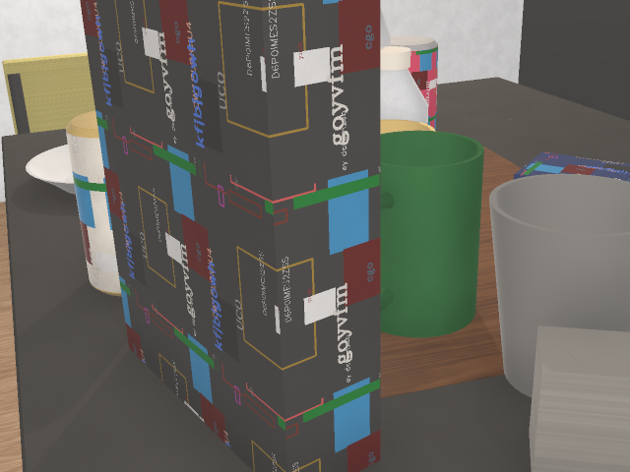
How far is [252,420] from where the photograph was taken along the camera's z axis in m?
0.375

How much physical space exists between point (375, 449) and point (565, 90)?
0.857 meters

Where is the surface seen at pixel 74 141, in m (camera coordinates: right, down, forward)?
(-0.158, -0.063, 0.529)

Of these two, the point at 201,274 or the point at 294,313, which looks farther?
the point at 201,274

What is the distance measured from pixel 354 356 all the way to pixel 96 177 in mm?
252

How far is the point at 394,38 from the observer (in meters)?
0.804

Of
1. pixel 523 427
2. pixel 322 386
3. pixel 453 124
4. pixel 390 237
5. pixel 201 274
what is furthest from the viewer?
pixel 453 124

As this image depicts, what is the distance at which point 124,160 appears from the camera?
0.425m

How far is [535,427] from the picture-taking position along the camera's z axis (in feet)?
1.212

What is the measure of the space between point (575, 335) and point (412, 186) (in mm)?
132

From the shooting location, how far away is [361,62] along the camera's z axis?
1.026ft

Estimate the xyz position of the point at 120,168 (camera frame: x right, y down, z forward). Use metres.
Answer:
(-0.105, -0.036, 0.433)

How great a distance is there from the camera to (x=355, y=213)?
33.5cm

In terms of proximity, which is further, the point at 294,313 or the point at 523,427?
the point at 523,427

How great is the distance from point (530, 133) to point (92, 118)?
1.779 ft

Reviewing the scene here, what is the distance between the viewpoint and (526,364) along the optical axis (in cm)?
43.1

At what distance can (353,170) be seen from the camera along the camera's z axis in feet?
1.073
